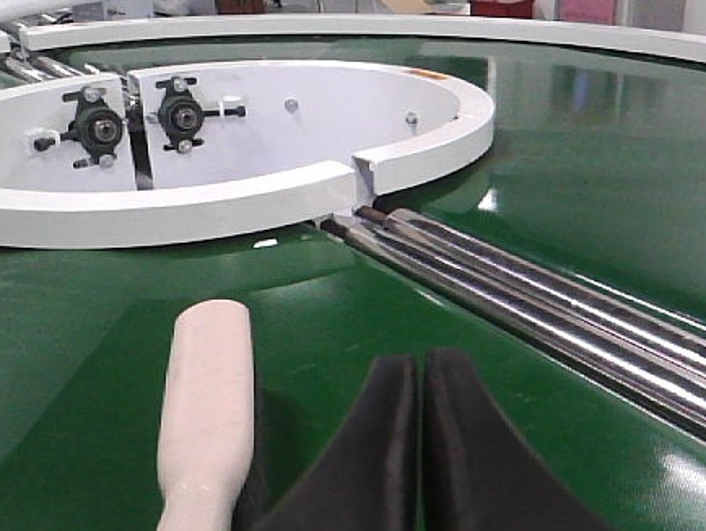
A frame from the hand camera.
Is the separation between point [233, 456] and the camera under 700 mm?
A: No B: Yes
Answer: B: Yes
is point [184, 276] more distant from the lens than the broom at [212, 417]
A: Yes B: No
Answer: A: Yes
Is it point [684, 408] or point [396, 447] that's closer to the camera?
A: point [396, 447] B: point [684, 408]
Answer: A: point [396, 447]
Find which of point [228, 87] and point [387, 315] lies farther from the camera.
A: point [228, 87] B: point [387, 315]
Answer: A: point [228, 87]
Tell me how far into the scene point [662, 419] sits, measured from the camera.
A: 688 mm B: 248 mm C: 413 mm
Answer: C: 413 mm
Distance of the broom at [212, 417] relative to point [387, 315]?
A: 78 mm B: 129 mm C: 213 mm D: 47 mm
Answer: C: 213 mm
